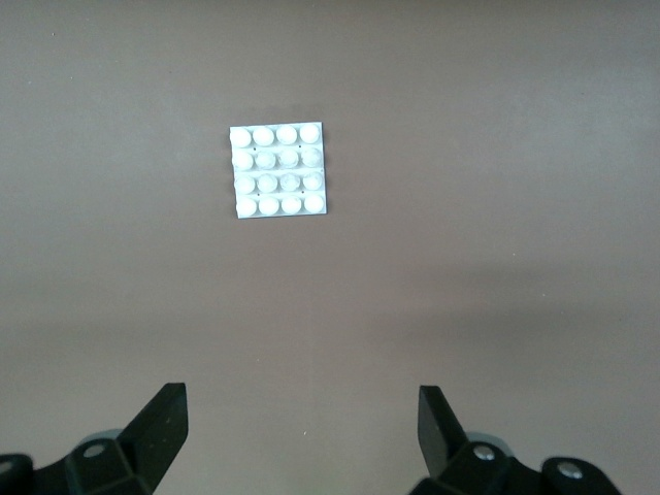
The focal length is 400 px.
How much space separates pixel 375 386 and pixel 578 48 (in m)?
0.56

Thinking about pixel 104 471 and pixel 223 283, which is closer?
pixel 104 471

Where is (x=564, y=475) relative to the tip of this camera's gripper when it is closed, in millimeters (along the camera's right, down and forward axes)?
(66, -6, -70)

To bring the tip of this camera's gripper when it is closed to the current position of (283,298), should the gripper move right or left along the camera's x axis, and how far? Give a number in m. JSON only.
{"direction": "left", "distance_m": 0.064}

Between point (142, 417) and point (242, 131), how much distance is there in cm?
47.4

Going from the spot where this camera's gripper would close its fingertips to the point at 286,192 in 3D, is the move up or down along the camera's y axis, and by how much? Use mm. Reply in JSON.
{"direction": "up", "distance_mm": 141}

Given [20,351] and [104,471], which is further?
[20,351]

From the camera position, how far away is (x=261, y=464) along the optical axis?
647 millimetres

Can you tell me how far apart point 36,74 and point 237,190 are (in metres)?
0.32

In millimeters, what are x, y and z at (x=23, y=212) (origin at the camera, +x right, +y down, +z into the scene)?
(-453, -53, 579)

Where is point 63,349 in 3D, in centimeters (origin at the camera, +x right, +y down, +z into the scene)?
(-41.8, 15.5, 61.3)

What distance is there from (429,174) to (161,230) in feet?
1.30

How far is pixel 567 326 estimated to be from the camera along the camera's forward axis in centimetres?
60.7

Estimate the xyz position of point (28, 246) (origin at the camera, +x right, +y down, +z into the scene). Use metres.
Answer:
(-0.452, -0.003, 0.587)

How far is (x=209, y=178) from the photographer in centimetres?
57.1

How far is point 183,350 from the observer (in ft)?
2.01

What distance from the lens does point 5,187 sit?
1.877 feet

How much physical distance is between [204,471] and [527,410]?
53.1cm

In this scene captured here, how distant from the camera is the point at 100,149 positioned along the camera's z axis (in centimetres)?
56.4

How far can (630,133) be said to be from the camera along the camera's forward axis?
560mm

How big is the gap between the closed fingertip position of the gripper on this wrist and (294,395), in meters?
0.50

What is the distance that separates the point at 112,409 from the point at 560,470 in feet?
2.30

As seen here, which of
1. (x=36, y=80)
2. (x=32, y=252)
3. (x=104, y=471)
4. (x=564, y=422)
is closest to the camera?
(x=104, y=471)

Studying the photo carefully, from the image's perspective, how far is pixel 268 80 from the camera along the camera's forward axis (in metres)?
0.55

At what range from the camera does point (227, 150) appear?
564 millimetres

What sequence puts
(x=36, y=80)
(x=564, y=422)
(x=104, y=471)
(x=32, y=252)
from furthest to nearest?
(x=564, y=422)
(x=32, y=252)
(x=36, y=80)
(x=104, y=471)

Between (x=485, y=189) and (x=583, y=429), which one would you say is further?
(x=583, y=429)
